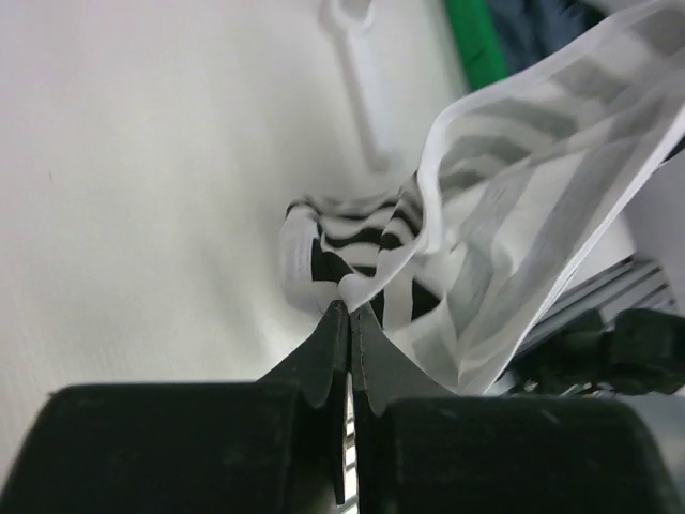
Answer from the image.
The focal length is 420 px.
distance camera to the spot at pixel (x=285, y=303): 0.388 m
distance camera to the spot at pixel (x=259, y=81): 0.418 m
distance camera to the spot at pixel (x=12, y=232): 0.302 m
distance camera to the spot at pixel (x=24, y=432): 0.285 m
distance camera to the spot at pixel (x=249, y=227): 0.386 m
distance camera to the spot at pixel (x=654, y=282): 0.683 m
